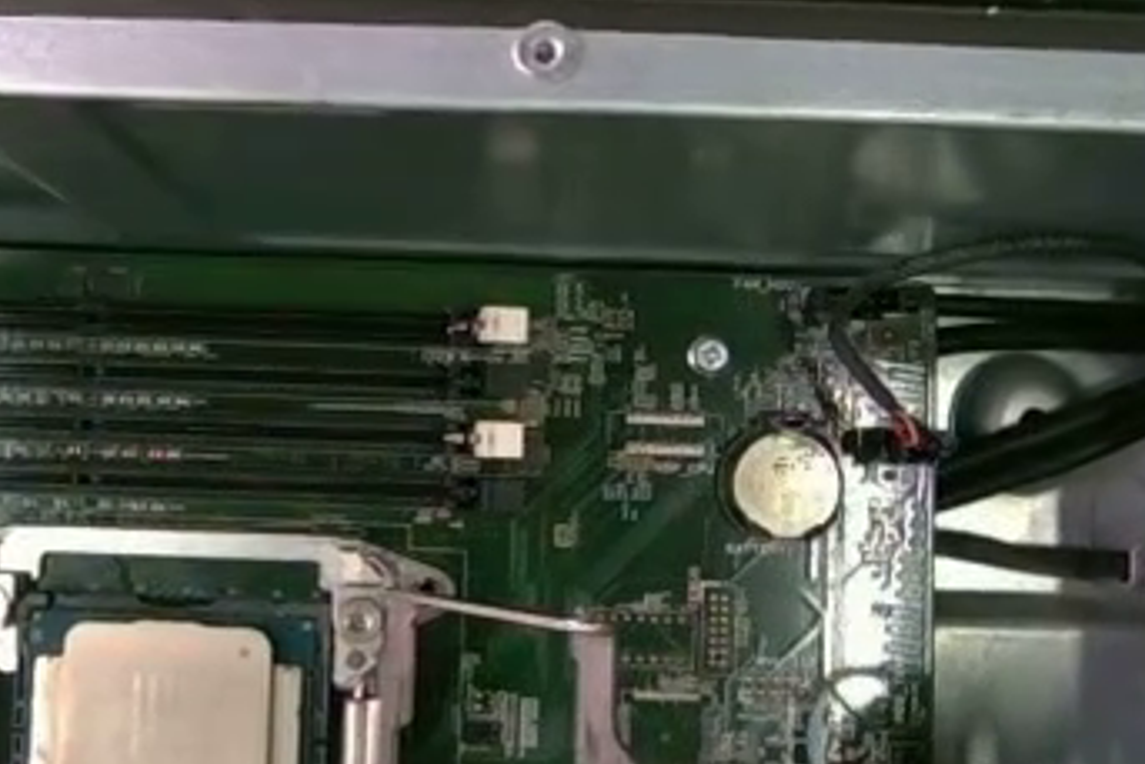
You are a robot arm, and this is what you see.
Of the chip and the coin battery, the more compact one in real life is the coin battery.
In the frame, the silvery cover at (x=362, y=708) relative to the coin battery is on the left.
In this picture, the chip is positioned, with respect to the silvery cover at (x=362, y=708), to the left.
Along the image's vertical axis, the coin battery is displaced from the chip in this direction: up.
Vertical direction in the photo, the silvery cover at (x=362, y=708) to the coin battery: up.
